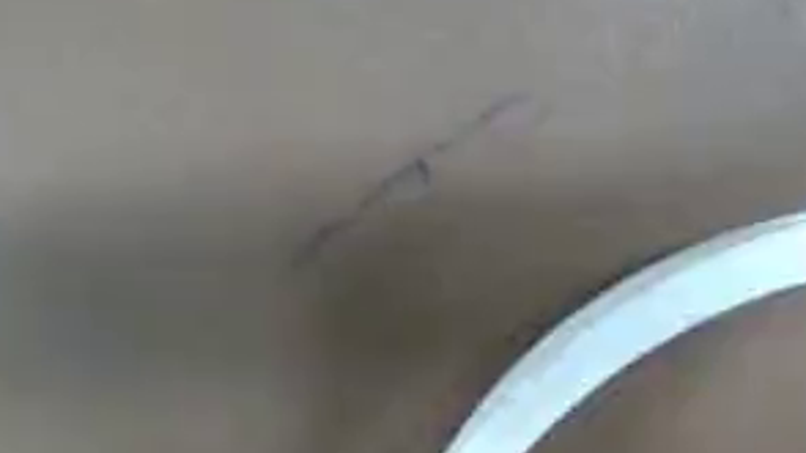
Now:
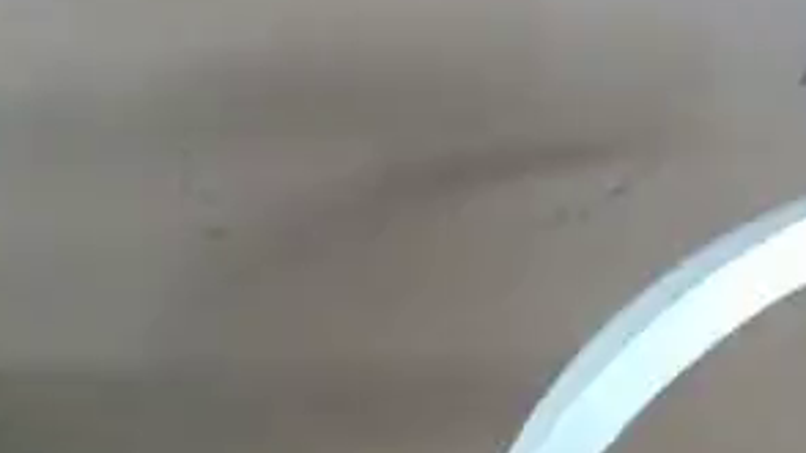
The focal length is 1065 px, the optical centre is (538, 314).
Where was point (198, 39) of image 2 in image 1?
out of view
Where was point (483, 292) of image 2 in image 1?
[121, 430]
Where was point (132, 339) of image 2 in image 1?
out of view
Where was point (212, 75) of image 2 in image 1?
out of view
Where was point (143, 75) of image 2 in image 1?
out of view
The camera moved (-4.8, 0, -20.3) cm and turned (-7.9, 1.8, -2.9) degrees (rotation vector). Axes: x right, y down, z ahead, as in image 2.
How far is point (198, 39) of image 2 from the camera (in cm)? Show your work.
Match in image 1: out of view, so can't triangulate
Depth ≈ 33.5 cm
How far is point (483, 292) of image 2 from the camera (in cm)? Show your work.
Match in image 1: (121, 430)
Lens distortion: small
Corrected for the turn = (121, 430) rotated by (7.9, -1.8, 2.9) degrees = (82, 261)
Parallax in x = 82 - 483 = -401 px
Pixels from centre = 82 - 538 = -456 px
Depth = (focal length × move right - pixels from centre × move ahead) / parallax = (1065 × (-4.8) - (-456) × (-20.3)) / (-401) = (-5112 - 9256.8) / (-401) = -14368.8 / (-401) = 35.8 cm
